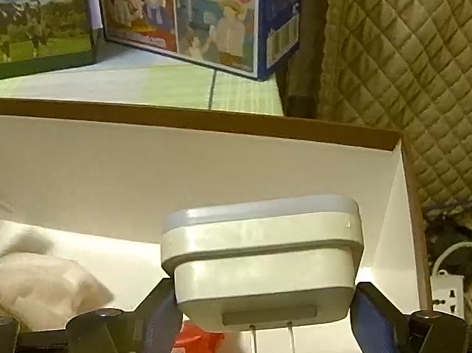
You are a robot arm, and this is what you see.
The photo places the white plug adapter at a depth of 11.5 cm.
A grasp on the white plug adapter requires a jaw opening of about 4.7 cm.
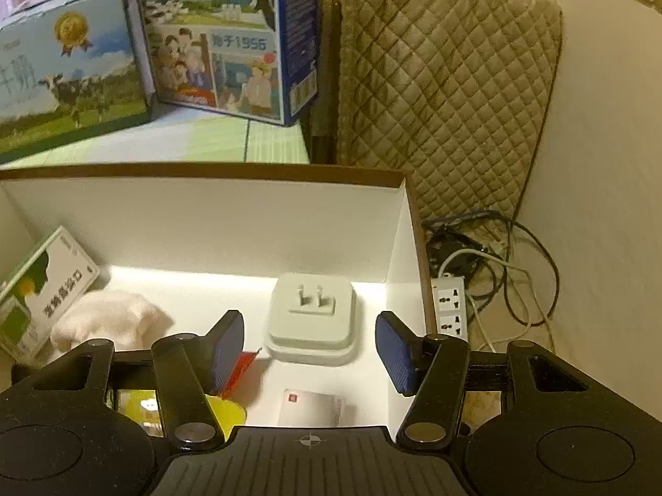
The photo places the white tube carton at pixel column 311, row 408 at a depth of 22.4 cm.
